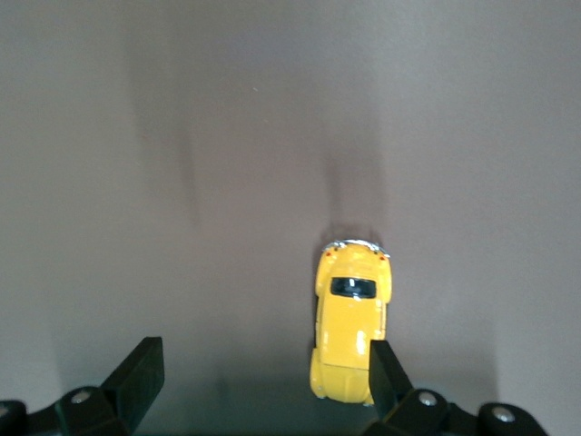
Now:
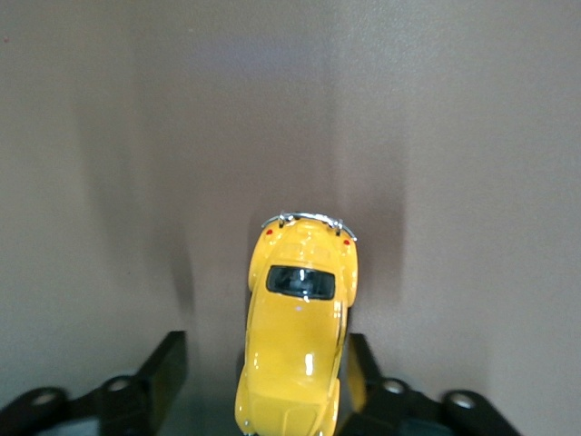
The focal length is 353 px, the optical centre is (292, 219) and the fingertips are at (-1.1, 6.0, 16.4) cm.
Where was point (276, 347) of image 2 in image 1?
[337, 333]
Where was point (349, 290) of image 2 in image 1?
[386, 291]
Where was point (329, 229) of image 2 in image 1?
[369, 250]
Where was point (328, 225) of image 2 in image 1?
[368, 247]
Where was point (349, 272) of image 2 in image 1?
[385, 278]
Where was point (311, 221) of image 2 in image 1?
[356, 245]
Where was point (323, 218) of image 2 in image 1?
[364, 243]
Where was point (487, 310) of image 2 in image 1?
[490, 302]
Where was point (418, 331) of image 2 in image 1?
[438, 319]
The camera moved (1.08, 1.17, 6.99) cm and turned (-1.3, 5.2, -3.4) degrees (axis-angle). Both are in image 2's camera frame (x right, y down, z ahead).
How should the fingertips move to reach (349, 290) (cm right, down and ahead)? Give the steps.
Match in image 1: (386, 291)
Lens distortion: small
Corrected for the turn = (386, 291) rotated by (1.3, -5.2, 3.4) degrees = (348, 286)
Shift in y = 286 - 290 = -4 px, too small to triangulate
Estimated depth: about 14.5 cm
Right of the camera = (x - centre x) * depth / focal length = (349 - 292) * 14.5 / 353 = 2.3 cm
Down from the camera = (y - centre y) * depth / focal length = (290 - 219) * 14.5 / 353 = 2.9 cm
Offset = (right, down, depth) - fingertips = (2.3, 2.9, 14.5) - (-1.1, 6.0, 16.4) = (3.4, -3.1, -1.9) cm
Between the fingers? no
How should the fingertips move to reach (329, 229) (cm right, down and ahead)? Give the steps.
Match in image 1: (369, 250)
Lens distortion: small
Corrected for the turn = (369, 250) rotated by (1.3, -5.2, 3.4) degrees = (334, 245)
Shift in y = 245 - 229 = 16 px
Pixels from centre = 245 - 219 = 26 px
Depth = (focal length * move down - pixels from centre * move ahead) / shift = (353 * 1.17 - 26 * 6.99) / 16 = (413.01 - 181.74) / 16 = 231.27 / 16 = 14.5 cm
Right of the camera = (x - centre x) * depth / focal length = (329 - 292) * 14.5 / 353 = 1.5 cm
Down from the camera = (y - centre y) * depth / focal length = (229 - 219) * 14.5 / 353 = 0.4 cm
Offset = (right, down, depth) - fingertips = (1.5, 0.4, 14.5) - (-1.1, 6.0, 16.4) = (2.6, -5.6, -1.9) cm
Between the fingers? no
